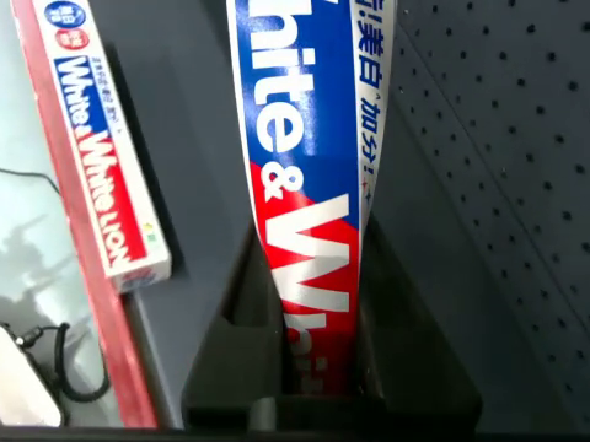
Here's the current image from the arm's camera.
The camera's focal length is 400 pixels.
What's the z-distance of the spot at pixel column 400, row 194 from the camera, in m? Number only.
0.377
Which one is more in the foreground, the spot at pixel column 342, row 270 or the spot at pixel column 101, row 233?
spot at pixel column 342, row 270
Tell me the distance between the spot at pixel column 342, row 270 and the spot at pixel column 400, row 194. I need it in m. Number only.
0.307
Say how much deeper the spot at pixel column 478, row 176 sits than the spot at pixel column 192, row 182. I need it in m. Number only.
0.048
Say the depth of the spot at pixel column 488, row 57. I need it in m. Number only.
0.332
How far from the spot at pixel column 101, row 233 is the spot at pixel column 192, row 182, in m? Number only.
0.095
